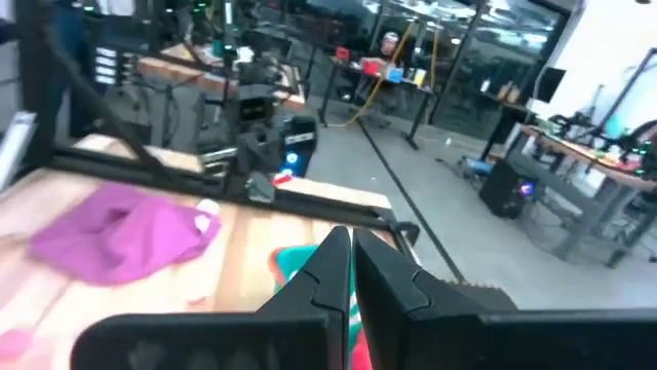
With point (496, 200) as zero, what's the depth of point (448, 177)?

approx. 0.64m

camera to point (340, 102) distance pls

approx. 5.03m

which is nearer, point (376, 170) or point (377, 108)

point (376, 170)

whats closer to the camera point (38, 141) or point (282, 252)

point (282, 252)

Compute the norm of the vector from point (282, 252) to point (376, 170).

approx. 3.29m

